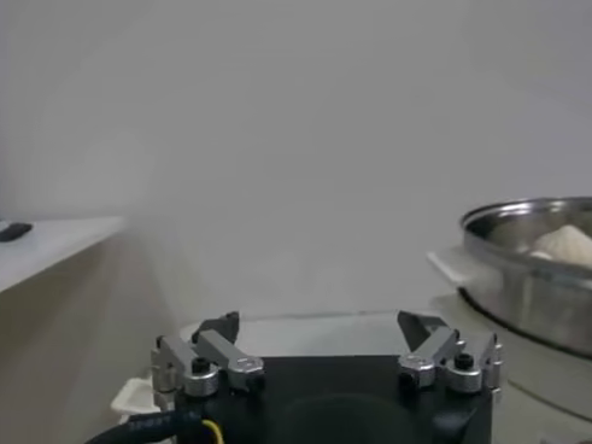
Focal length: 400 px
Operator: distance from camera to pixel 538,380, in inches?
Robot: 13.1 in
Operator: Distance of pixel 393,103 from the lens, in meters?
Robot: 0.626 m
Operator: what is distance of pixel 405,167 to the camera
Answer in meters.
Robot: 0.653 m
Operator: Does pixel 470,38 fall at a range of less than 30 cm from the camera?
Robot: no
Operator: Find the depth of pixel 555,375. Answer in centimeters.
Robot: 31.9 cm
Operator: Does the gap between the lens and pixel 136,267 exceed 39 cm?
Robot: yes
